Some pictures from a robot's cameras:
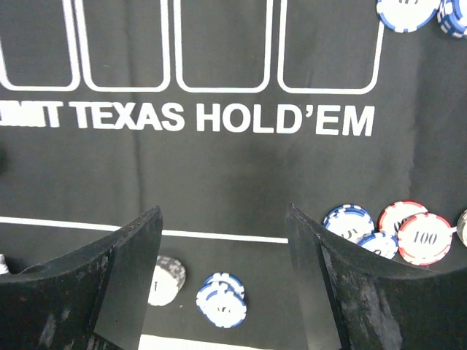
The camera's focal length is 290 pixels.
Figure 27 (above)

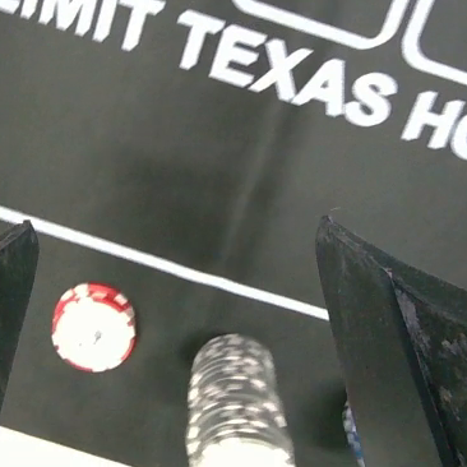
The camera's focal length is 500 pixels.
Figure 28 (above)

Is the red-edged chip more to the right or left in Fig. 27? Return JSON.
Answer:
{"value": "right"}
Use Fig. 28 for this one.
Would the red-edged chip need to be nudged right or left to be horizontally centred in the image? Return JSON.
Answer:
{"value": "right"}
